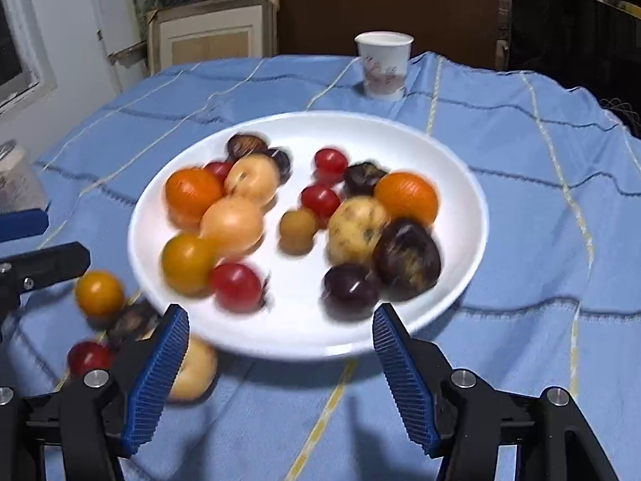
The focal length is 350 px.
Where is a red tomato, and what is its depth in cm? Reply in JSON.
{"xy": [236, 286], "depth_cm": 19.6}
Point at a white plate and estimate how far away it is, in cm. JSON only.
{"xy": [445, 282], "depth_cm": 18.2}
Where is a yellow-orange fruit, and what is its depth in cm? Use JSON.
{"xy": [187, 263], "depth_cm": 19.8}
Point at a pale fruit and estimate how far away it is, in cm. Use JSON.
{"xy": [194, 369], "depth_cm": 16.2}
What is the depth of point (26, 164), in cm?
30.3
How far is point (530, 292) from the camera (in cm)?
18.7
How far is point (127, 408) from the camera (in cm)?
6.6
